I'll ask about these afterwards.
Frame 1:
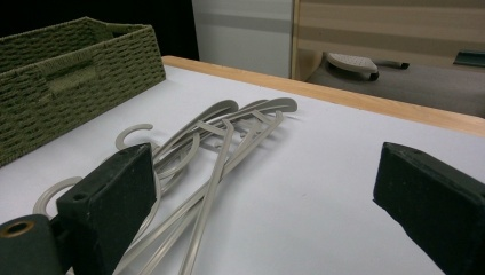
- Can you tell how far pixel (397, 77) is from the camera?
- It's 1738 mm away.
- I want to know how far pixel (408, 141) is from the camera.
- Roughly 354 mm.
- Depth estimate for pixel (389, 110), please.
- Approximately 445 mm.
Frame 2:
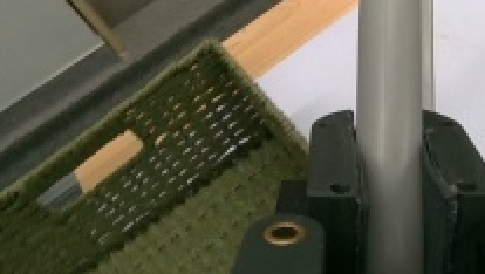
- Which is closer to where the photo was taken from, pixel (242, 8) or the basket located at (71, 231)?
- It's the basket located at (71, 231).
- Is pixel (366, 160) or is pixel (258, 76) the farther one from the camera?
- The more distant is pixel (258, 76).
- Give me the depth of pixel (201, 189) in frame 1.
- That's 287 mm.
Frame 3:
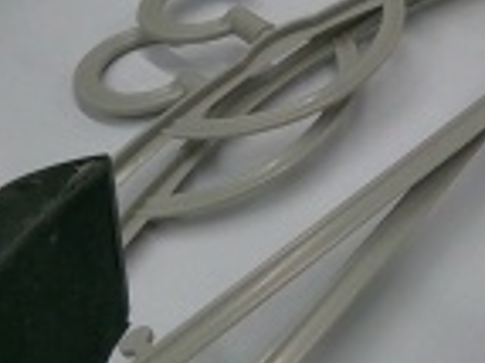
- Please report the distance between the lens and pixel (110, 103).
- Around 329 mm.
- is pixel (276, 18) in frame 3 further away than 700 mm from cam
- No
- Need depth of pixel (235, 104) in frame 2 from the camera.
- Roughly 415 mm.
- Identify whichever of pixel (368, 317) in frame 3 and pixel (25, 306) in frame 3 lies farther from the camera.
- Probably pixel (368, 317) in frame 3.
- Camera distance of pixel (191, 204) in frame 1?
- I'd say 272 mm.
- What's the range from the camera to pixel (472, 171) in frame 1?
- That's 304 mm.
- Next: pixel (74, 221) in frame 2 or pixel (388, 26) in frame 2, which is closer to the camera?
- It's pixel (388, 26) in frame 2.
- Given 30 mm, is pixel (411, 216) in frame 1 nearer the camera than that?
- No
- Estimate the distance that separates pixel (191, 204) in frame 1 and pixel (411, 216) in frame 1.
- approx 227 mm
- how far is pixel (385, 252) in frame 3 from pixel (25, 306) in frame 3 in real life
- My estimate is 170 mm.
